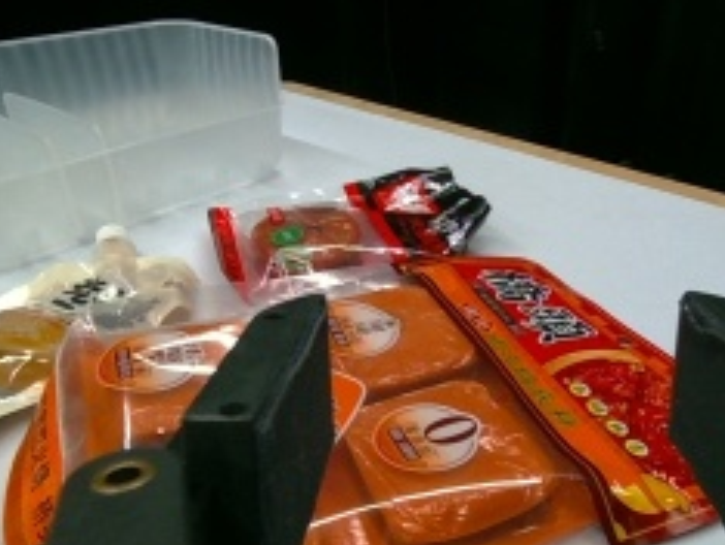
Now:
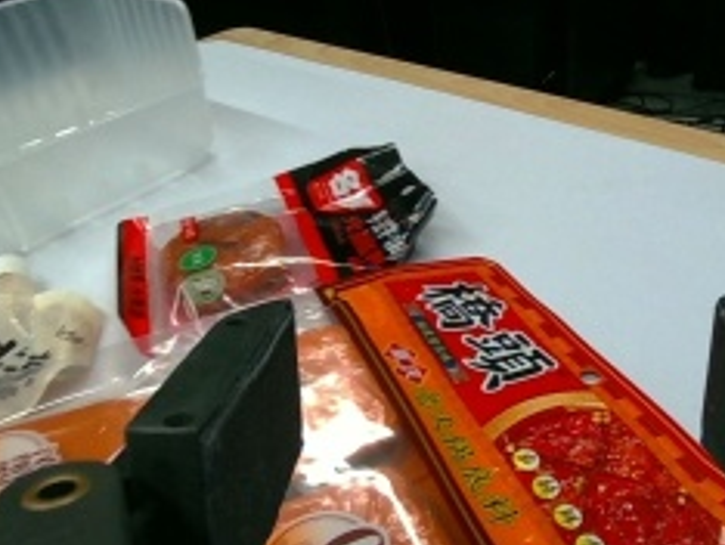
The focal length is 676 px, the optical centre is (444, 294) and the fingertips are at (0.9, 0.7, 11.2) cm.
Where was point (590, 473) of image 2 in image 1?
[631, 402]
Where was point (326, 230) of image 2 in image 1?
[395, 225]
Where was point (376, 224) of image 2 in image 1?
[437, 224]
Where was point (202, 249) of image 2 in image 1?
[290, 229]
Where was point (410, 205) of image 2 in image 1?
[465, 213]
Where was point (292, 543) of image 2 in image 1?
[401, 423]
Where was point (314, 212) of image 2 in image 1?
[382, 212]
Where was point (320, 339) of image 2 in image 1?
[404, 295]
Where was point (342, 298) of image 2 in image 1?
[417, 270]
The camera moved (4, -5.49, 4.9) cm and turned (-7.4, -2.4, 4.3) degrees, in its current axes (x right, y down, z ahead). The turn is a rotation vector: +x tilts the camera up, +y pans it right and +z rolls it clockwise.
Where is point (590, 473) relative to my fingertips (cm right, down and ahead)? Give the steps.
In image 1: (631, 402)
Lens distortion: small
Without the rotation = (631, 402) rotated by (7.4, 2.4, -4.3) degrees = (664, 299)
Shift in y = 299 - 473 = -174 px
Pixels from centre = 299 - 294 = 5 px
Depth = (focal length × move down - pixels from centre × move ahead) / shift = (676 × (-5.49) - 5 × 4.9) / (-174) = (-3711.24 - 24.5) / (-174) = -3735.74 / (-174) = 21.5 cm
Right of the camera = (x - centre x) × depth / focal length = (590 - 444) × 21.5 / 676 = 4.6 cm
Down from the camera = (y - centre y) × depth / focal length = (473 - 294) × 21.5 / 676 = 5.7 cm
Offset = (right, down, depth) - fingertips = (4.6, 5.7, 21.5) - (0.9, 0.7, 11.2) = (3.7, 5.0, 10.3) cm
Between the fingers? no
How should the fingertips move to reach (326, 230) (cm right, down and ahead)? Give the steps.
In image 1: (395, 225)
Lens distortion: small
Without the rotation = (395, 225) rotated by (7.4, 2.4, -4.3) degrees = (414, 138)
Shift in y = 138 - 230 = -92 px
Pixels from centre = 138 - 294 = -156 px
Depth = (focal length × move down - pixels from centre × move ahead) / shift = (676 × (-5.49) - (-156) × 4.9) / (-92) = (-3711.24 - (-764.4)) / (-92) = -2946.84 / (-92) = 32.0 cm
Right of the camera = (x - centre x) × depth / focal length = (326 - 444) × 32.0 / 676 = -5.6 cm
Down from the camera = (y - centre y) × depth / focal length = (230 - 294) × 32.0 / 676 = -3.0 cm
Offset = (right, down, depth) - fingertips = (-5.6, -3.0, 32.0) - (0.9, 0.7, 11.2) = (-6.5, -3.7, 20.8) cm
Between the fingers? no
